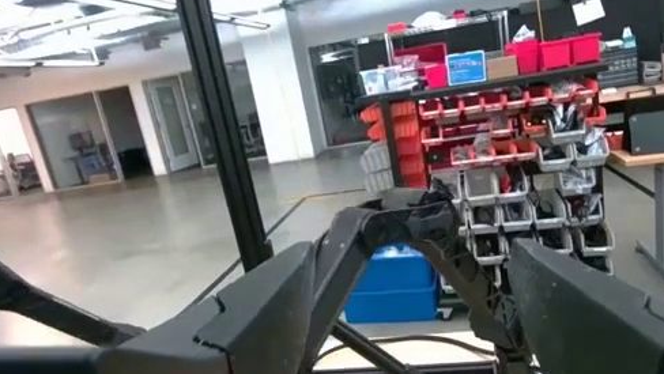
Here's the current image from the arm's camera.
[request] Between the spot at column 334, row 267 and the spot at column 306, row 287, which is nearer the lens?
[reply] spot at column 306, row 287
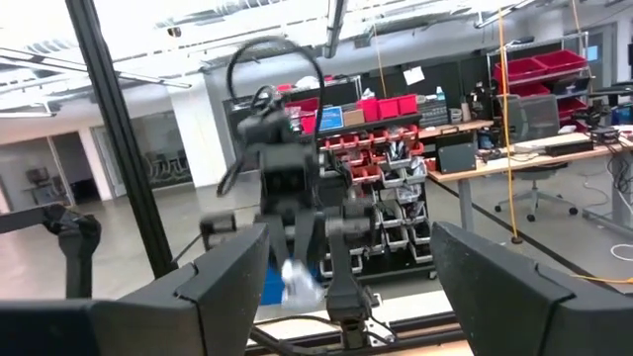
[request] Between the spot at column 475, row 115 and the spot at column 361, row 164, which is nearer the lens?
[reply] spot at column 361, row 164
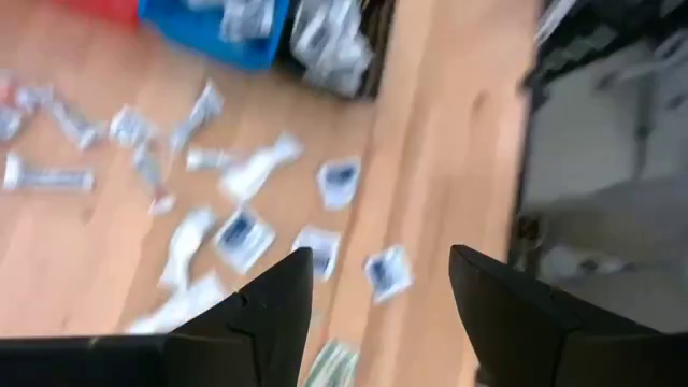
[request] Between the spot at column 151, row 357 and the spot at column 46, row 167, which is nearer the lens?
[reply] spot at column 151, row 357
